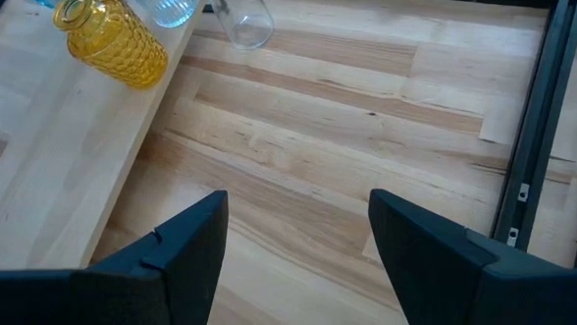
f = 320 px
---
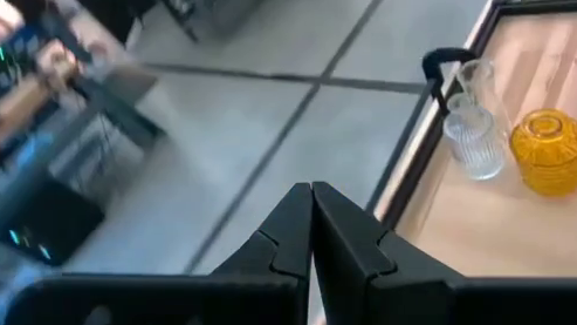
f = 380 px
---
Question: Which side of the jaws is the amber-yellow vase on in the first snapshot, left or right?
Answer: left

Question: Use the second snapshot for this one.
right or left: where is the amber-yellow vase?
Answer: right

